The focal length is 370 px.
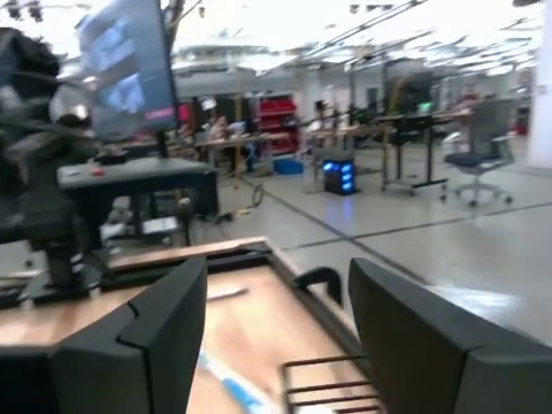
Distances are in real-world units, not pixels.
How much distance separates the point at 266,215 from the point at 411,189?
80.39 inches

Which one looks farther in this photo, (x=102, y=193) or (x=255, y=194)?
(x=255, y=194)

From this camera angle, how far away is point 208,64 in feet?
19.392

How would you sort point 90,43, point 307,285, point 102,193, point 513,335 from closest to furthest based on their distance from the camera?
point 513,335
point 307,285
point 102,193
point 90,43

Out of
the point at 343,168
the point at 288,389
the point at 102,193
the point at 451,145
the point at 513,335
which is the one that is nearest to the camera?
the point at 513,335

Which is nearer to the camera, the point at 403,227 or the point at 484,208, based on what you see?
the point at 403,227

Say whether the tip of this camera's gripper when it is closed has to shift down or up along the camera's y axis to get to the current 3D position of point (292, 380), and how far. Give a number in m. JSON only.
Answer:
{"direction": "down", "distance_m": 0.165}

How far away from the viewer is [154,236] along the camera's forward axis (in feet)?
11.432

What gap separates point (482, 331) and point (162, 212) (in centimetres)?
397.0

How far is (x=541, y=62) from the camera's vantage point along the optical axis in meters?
5.283

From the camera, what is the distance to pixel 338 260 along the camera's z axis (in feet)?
9.618

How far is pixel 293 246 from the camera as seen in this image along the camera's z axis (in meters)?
3.248

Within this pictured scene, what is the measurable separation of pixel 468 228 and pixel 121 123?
3.242 m

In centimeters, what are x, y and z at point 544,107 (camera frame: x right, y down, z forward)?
(360.6, -134.4, 535.0)

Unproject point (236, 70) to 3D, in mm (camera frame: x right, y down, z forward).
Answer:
(-653, -2200, 5989)

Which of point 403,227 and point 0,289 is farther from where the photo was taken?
point 403,227

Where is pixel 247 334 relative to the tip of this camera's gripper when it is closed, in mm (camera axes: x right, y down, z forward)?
(-38, 147, 375)

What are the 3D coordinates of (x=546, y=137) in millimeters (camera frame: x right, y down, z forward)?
(3680, -951, 5416)

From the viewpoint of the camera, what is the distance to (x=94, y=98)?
51.63 inches

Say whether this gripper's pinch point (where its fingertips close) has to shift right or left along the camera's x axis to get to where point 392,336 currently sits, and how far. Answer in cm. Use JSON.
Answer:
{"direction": "right", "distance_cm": 2.4}

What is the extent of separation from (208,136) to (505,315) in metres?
4.857

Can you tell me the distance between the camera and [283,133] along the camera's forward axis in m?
6.160

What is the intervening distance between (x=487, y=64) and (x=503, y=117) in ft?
6.653

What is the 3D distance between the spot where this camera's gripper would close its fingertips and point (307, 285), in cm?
47.2

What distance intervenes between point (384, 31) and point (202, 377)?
6.478m

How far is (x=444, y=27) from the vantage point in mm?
5798

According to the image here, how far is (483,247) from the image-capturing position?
119.18 inches
